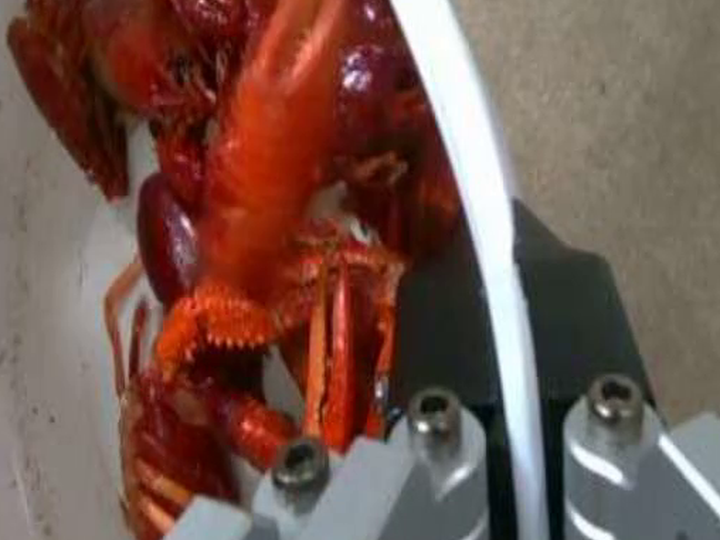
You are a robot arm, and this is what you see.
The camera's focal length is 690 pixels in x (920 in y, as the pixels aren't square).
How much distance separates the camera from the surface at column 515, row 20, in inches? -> 32.8 in
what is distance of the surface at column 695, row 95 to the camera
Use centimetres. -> 69.8 cm
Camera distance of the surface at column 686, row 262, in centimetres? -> 70.2 cm
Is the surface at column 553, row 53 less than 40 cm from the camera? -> no
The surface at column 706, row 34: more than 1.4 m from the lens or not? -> no
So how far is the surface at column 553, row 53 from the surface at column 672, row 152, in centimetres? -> 17.0 cm
